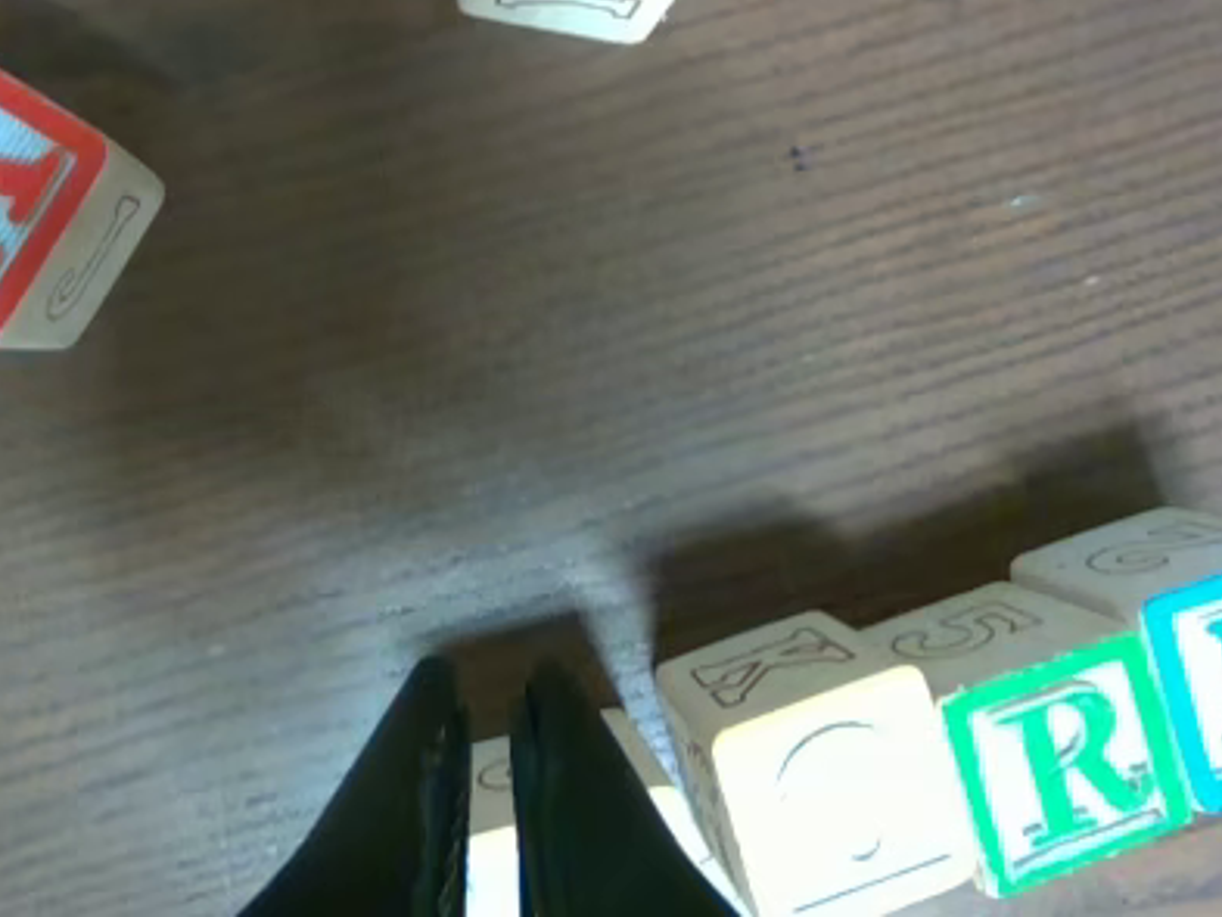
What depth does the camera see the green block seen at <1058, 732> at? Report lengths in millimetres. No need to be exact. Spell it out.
One hundred thirty-one millimetres

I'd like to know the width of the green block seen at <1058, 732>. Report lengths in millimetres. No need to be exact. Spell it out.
Twenty-nine millimetres

